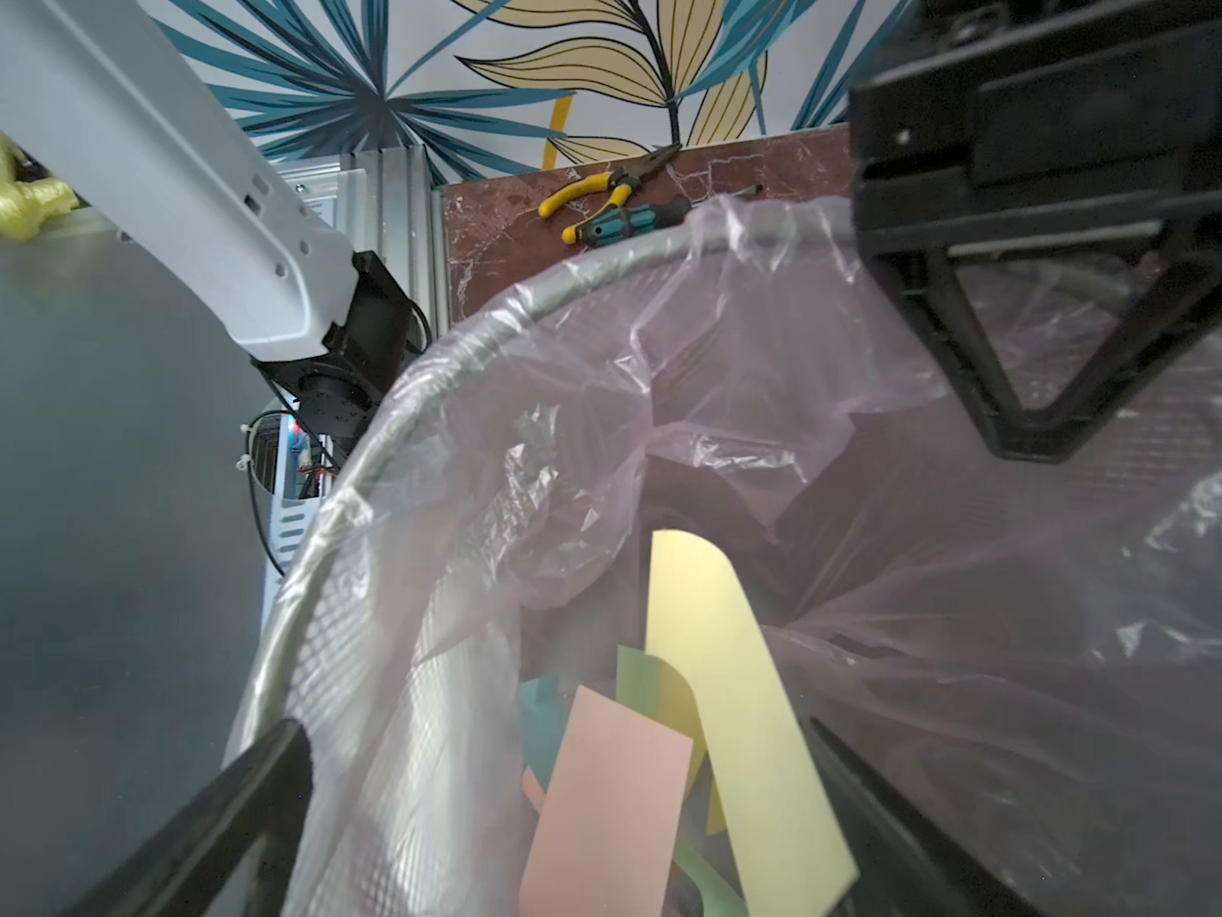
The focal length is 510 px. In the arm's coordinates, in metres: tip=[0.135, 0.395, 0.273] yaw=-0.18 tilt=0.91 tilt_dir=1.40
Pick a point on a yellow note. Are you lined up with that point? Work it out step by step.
Yellow note: pixel (792, 854)
Spot straight below the gripper: (552, 730)
Error right in the picture ≈ 0.041 m
Error up in the picture ≈ -0.015 m
Picture right, in the arm's axes = (cos(yaw), sin(yaw)) = (cos(-0.18), sin(-0.18)) = (0.984, -0.179)
Picture up, in the arm's axes = (-sin(yaw), cos(yaw)) = (0.179, 0.984)
Move = error right × picture right + error up × picture up = 0.041 × (0.984, -0.179) + (-0.015) × (0.179, 0.984) = (0.038, -0.022) m
New position = tip + move = (0.135, 0.395) + (0.038, -0.022) = (0.173, 0.373) m
Length of the move = √(0.038² + (-0.022)²) = 0.044 m
Lined up (within 0.02 m)? 0.044 ≥ 0.02, so no
